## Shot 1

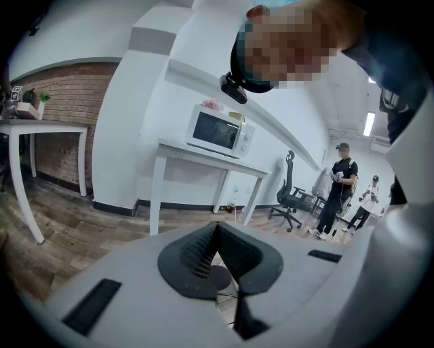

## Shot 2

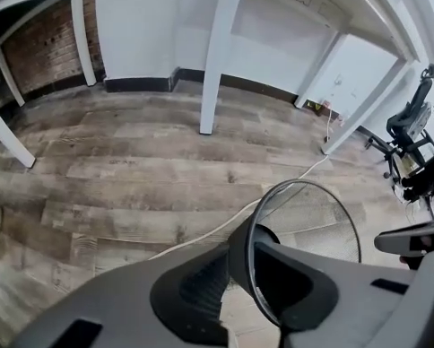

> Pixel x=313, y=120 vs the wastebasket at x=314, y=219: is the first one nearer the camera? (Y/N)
N
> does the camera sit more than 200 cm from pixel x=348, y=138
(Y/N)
N
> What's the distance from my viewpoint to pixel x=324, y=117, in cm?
100.1
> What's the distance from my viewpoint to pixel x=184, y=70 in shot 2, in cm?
78.8
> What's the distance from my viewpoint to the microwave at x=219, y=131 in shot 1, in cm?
60.8
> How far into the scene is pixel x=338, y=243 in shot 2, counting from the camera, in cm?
39.3
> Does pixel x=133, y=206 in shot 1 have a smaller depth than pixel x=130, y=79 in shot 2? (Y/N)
N
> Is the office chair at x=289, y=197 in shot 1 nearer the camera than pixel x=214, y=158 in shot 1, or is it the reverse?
pixel x=214, y=158 in shot 1
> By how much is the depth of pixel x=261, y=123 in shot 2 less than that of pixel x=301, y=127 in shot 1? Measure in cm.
81.4
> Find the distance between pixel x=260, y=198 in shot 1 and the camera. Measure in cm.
176.1
